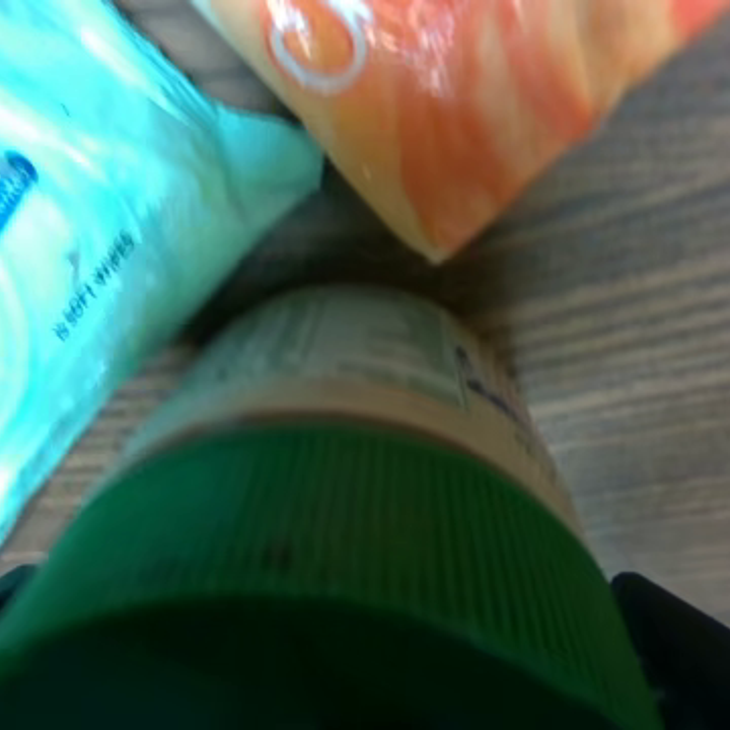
(1) what's the in-plane offset to the green-capped bottle at (303, 591) from the tool tip's line
Solution: Left 2 mm, then up 32 mm
(2) How far left or right should I steer the arm to line up with the orange packet at (463, 84)?
Solution: Right 17 mm
(3) tcp to the orange packet at (463, 84) along the approach axis, how far
Solution: 21 mm
(4) In the hand cam, gripper up or down to aim squarely at the orange packet at (463, 84)?
Solution: Up
